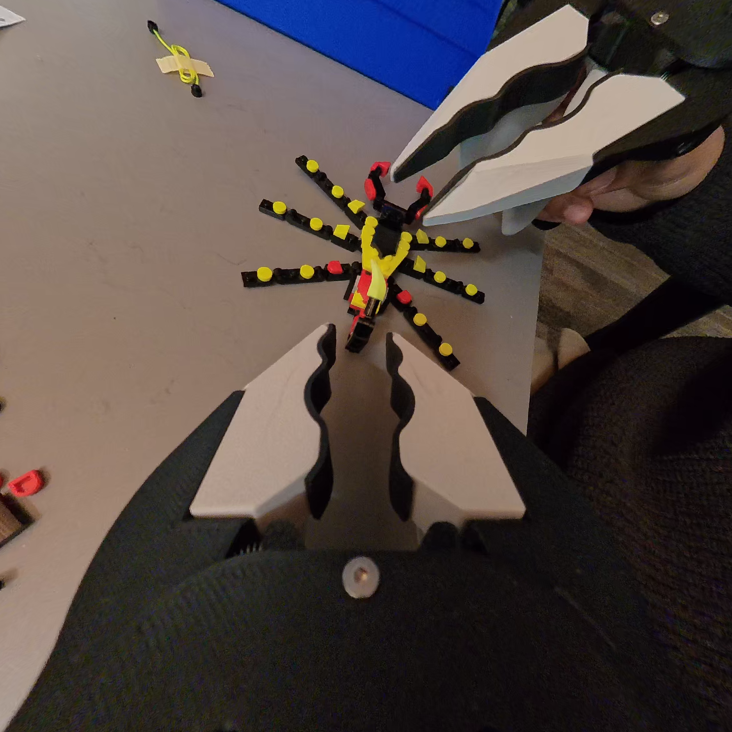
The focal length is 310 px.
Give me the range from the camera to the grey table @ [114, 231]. 165 millimetres
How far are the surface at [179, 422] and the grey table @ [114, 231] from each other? 110 millimetres
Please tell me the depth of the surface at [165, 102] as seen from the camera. 208 millimetres
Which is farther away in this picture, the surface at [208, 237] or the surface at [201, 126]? the surface at [201, 126]
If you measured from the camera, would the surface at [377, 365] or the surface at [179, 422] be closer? the surface at [179, 422]
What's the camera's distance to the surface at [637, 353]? 224 millimetres
